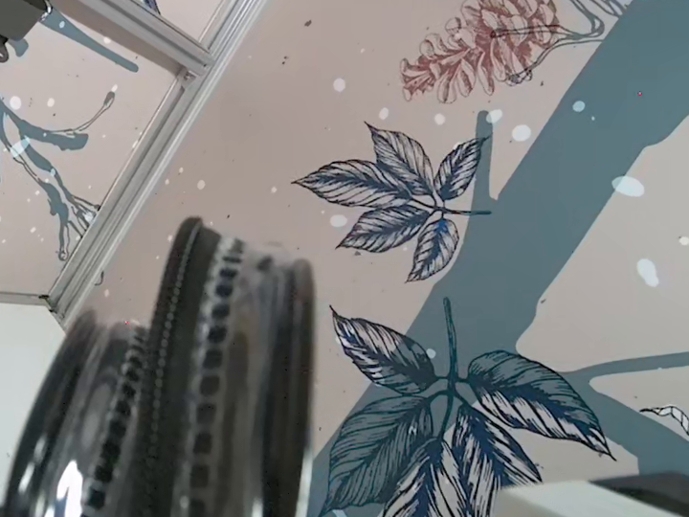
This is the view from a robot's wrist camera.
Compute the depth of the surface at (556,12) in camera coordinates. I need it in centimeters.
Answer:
76.6 centimeters
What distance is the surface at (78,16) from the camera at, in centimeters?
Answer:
70.4 centimeters
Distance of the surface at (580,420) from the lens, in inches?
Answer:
29.1 inches
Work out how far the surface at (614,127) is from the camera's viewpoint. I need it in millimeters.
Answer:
743 millimeters
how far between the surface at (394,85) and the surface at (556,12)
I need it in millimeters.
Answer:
174 millimeters
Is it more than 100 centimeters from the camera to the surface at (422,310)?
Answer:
No
